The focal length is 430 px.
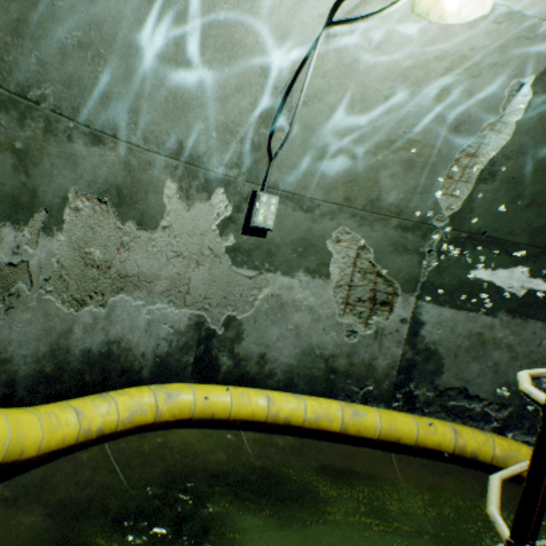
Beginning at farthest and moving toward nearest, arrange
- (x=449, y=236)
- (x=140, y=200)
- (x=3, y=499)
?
1. (x=449, y=236)
2. (x=140, y=200)
3. (x=3, y=499)

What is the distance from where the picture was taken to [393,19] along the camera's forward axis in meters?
3.88

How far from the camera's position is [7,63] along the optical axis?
8.50ft

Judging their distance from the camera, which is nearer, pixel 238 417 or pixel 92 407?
pixel 92 407

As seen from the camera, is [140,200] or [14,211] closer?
[14,211]

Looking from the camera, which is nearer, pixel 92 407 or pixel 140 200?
pixel 92 407

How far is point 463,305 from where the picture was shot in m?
5.88

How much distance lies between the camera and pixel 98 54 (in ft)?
10.2

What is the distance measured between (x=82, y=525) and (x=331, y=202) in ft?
13.6

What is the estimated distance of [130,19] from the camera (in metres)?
3.09

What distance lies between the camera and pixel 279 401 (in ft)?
16.7

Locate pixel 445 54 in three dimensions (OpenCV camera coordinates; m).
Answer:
(1.56, -2.03, 4.25)

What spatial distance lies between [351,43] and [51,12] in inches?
102

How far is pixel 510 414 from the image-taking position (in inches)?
241

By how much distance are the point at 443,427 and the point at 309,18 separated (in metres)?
4.82

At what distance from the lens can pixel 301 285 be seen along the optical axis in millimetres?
5399

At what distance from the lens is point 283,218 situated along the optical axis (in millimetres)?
5132

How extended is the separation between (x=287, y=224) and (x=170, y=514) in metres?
3.28

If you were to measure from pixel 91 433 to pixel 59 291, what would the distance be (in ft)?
4.29

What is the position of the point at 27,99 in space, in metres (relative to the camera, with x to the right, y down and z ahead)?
(-1.74, -1.22, 2.83)

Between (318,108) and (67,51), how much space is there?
2552mm

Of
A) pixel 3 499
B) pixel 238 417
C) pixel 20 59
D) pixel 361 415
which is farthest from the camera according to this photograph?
pixel 361 415

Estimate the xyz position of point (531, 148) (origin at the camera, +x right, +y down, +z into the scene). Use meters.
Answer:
(2.80, -1.36, 5.15)
